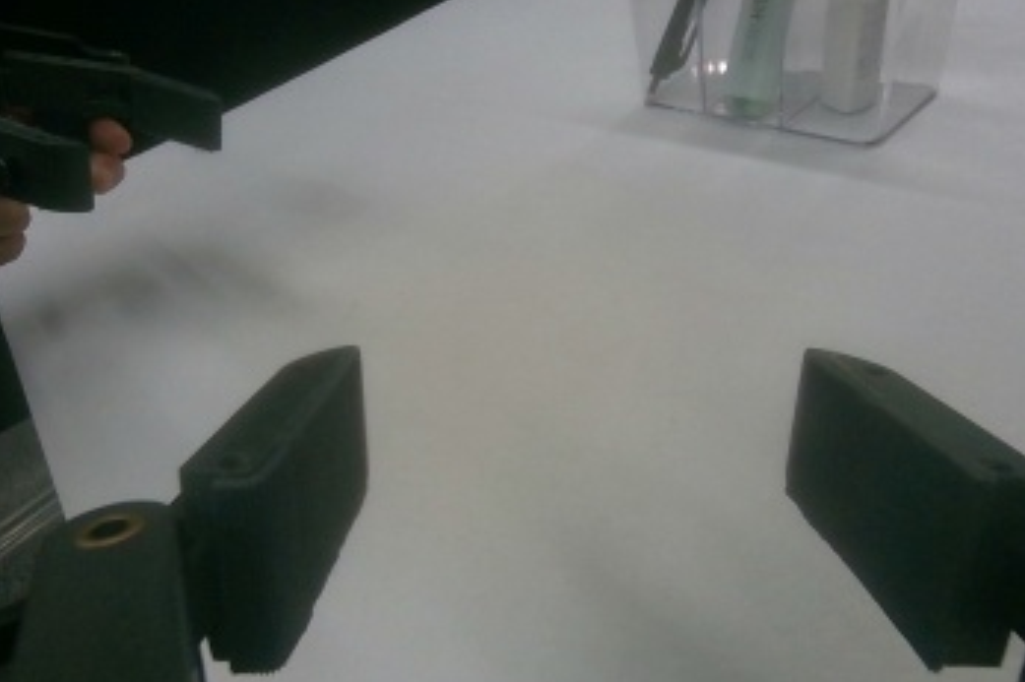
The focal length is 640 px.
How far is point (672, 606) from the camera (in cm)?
14.9
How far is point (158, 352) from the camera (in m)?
0.281
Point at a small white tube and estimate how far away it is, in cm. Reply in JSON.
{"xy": [861, 87], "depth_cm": 25.3}
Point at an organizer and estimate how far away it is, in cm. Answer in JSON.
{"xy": [804, 60], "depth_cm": 26.2}
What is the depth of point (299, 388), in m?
0.085
